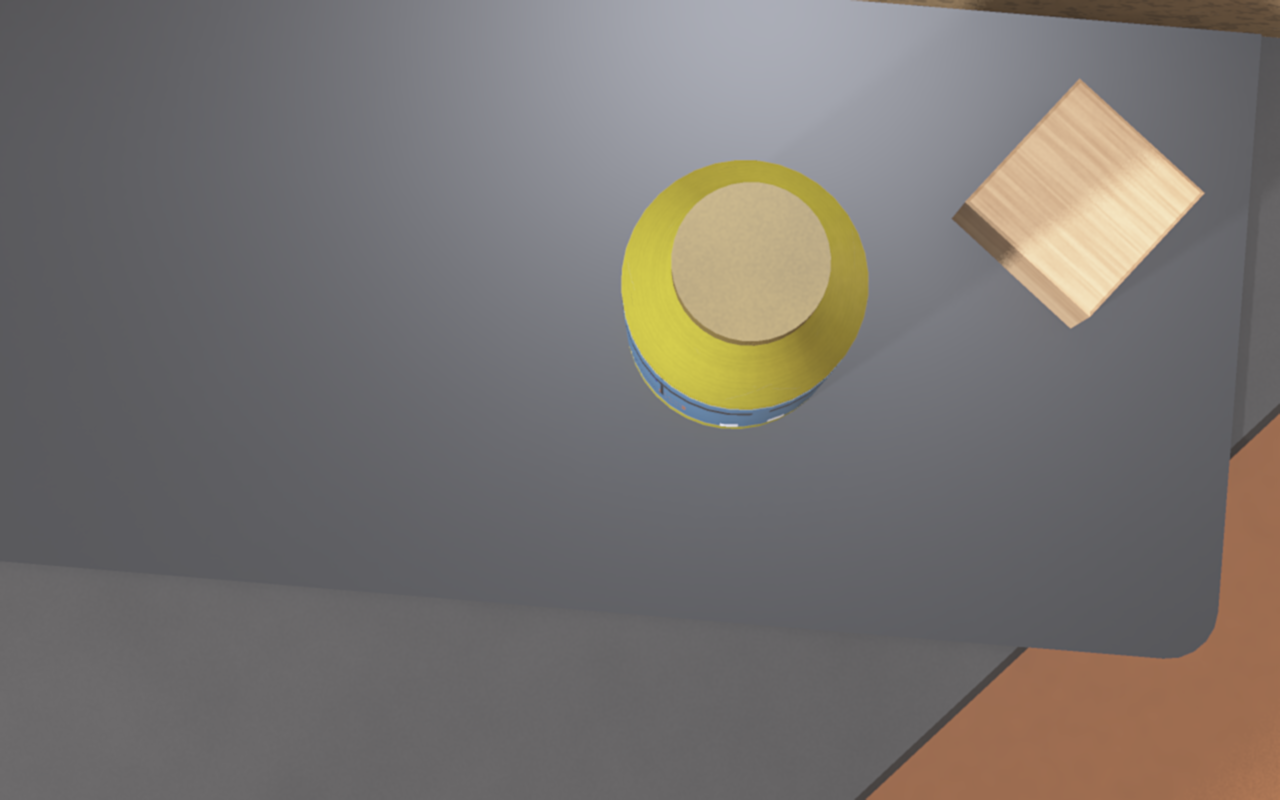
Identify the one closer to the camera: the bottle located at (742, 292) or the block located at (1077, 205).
The closer one is the bottle.

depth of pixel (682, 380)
That's 68.7 cm.

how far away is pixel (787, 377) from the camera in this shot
That's 68.1 cm.

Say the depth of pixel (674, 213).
67.7 cm.

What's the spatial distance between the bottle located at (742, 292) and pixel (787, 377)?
Roughly 4.1 cm in a straight line.

